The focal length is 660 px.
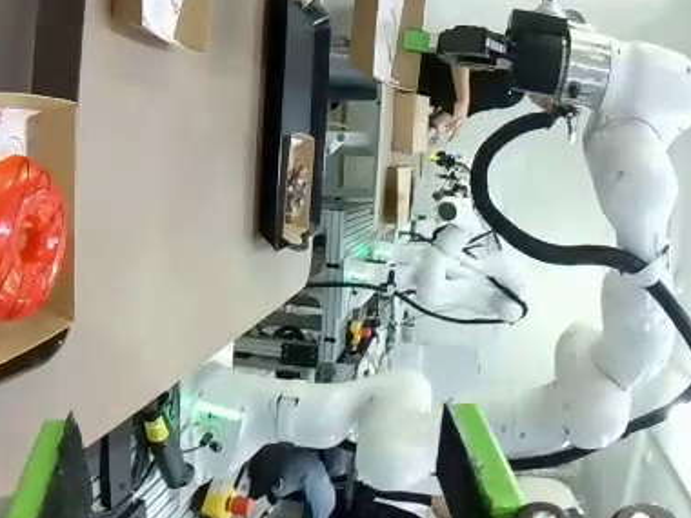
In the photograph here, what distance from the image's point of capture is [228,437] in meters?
1.08

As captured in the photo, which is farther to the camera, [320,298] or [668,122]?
[320,298]

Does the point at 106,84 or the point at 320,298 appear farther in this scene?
the point at 320,298

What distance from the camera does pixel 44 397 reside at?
0.43 m

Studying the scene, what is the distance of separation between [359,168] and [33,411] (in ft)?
7.87

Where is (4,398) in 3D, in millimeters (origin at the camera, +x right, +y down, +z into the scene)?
(-219, 95, 382)

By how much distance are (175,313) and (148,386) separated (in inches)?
3.31

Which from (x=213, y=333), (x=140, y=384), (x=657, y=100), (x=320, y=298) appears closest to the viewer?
(x=140, y=384)

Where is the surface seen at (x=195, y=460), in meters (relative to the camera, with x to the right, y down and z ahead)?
(-0.244, 0.340, 1.046)

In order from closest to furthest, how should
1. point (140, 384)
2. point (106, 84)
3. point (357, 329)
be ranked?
point (106, 84), point (140, 384), point (357, 329)

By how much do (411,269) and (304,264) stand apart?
5.435 feet

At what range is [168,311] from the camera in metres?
0.63

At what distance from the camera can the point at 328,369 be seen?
2.68m

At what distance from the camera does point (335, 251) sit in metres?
2.56

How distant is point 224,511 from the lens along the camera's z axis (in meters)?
1.15

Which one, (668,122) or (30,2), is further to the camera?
(668,122)

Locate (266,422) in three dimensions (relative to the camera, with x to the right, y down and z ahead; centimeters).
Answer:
(-12.8, 27.4, 107.1)

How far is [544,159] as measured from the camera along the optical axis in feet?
15.58

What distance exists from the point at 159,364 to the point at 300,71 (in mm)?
566

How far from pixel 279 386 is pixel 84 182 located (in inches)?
27.43

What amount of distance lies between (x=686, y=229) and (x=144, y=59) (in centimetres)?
352.6

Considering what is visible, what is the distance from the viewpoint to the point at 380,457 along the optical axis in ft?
3.29

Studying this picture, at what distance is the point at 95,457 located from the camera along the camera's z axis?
2.503 ft
